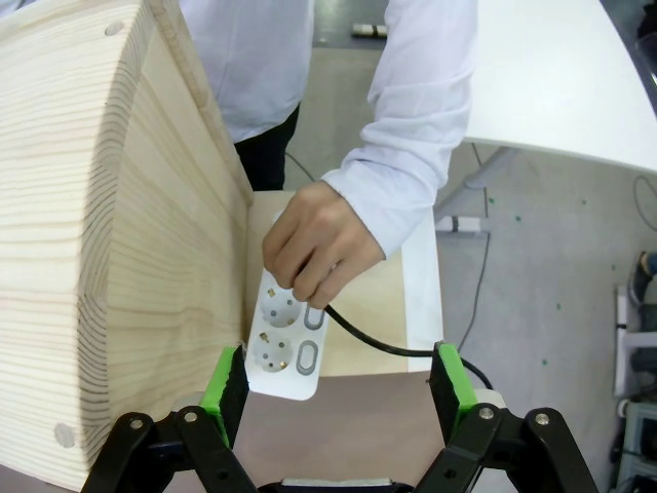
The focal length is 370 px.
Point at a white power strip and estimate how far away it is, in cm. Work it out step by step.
Location: (288, 329)
Endpoints: (251, 329), (323, 343)
Size in pixels = √((323 − 251)² + (343 − 329)²) = 73 px
True size ≈ 6.7 cm
Distance from the camera = focal length × true size / size in pixels = 370 × 6.7 / 73 = 34.0 cm
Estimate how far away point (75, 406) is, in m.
0.080
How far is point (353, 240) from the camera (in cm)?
25.6
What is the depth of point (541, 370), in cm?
129.4
